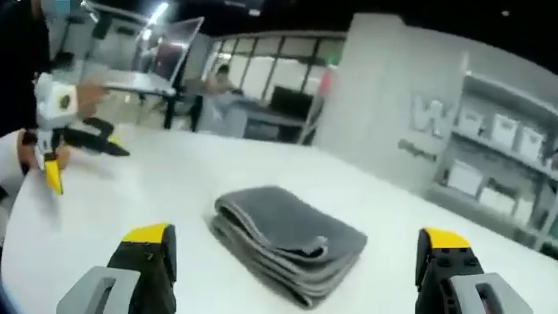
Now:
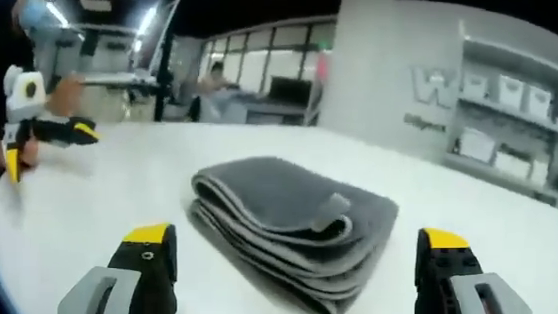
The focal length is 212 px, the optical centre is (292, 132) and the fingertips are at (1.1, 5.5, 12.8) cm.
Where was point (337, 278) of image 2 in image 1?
[314, 282]
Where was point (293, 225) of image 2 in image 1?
[290, 246]
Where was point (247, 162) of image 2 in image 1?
[261, 192]
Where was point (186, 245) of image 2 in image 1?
[204, 252]
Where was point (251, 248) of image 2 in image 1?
[260, 257]
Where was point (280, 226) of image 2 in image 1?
[281, 245]
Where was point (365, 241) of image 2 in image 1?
[336, 261]
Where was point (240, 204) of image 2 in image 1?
[254, 226]
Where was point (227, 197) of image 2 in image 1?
[244, 220]
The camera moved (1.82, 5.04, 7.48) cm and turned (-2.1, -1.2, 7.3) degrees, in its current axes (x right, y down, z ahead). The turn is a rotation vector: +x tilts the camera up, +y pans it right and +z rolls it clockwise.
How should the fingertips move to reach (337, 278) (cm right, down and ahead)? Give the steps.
In image 1: (314, 282)
Lens distortion: too large to triangulate
Depth by eye ~ 12.3 cm
Right of the camera ~ 3.2 cm
Down from the camera ~ 10.4 cm
From the fingertips = (right, down, depth) - fingertips = (3.2, 10.4, 12.3) - (1.1, 5.5, 12.8) = (2.1, 4.9, -0.5) cm
If I closed now, would that point be between the fingertips? no
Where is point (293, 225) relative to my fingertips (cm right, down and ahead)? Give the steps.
In image 1: (290, 246)
Lens distortion: too large to triangulate
Depth by eye ~ 14.7 cm
Right of the camera ~ 0.1 cm
Down from the camera ~ 6.9 cm
From the fingertips = (right, down, depth) - fingertips = (0.1, 6.9, 14.7) - (1.1, 5.5, 12.8) = (-1.0, 1.4, 1.9) cm
If I closed now, would that point be between the fingertips? no
